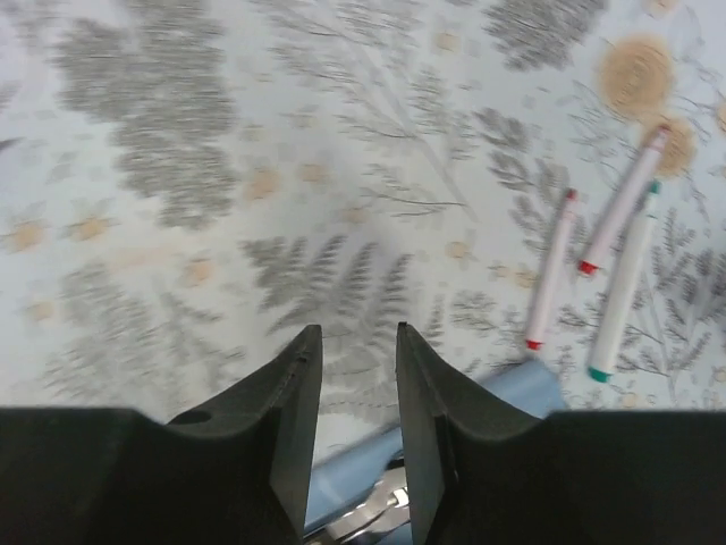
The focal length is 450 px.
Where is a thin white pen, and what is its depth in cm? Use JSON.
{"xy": [606, 349], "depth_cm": 24.1}
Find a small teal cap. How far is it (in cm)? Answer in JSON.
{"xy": [596, 375], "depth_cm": 24.4}
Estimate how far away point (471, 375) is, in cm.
25.2
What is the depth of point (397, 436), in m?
0.248
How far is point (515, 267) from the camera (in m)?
0.243
